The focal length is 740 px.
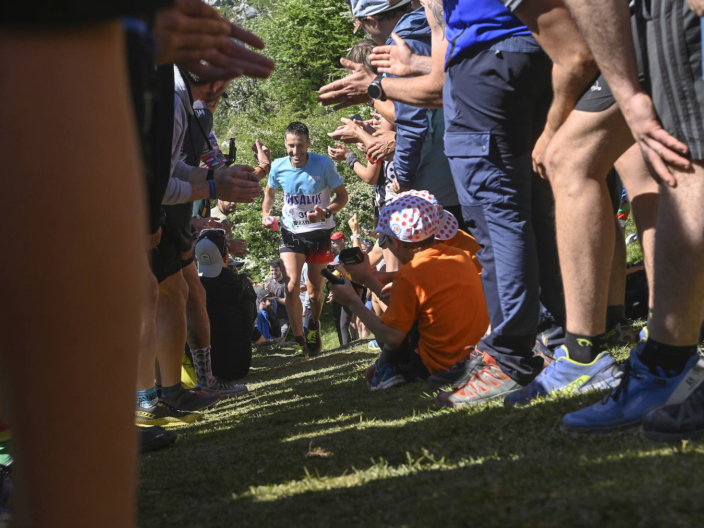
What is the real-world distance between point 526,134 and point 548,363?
3.59 ft

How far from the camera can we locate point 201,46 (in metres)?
1.44

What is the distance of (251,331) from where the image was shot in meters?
6.84

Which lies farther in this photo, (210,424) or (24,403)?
(210,424)

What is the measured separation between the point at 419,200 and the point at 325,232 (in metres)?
4.72

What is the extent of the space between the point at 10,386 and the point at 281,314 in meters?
15.1

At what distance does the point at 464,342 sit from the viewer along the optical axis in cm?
393

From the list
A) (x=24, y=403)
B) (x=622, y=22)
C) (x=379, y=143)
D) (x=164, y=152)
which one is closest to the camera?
(x=24, y=403)

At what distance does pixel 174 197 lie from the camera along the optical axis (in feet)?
12.6

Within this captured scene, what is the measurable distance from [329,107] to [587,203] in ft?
105

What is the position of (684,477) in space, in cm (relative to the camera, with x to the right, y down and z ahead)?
(64, 41, 142)

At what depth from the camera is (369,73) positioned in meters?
3.69

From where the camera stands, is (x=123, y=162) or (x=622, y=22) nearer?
(x=123, y=162)

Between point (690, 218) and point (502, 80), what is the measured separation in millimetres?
1243

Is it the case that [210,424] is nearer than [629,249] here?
Yes

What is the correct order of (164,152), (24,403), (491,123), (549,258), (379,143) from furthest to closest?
(379,143), (549,258), (491,123), (164,152), (24,403)

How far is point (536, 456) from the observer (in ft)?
6.03

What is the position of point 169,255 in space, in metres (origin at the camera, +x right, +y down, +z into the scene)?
(-1.05, -0.05, 4.25)

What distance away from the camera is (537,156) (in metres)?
2.69

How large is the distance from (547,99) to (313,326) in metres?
6.24

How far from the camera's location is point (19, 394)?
2.59 ft

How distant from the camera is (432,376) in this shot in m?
3.71

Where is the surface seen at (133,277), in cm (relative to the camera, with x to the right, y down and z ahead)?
(-25, 2, 86)
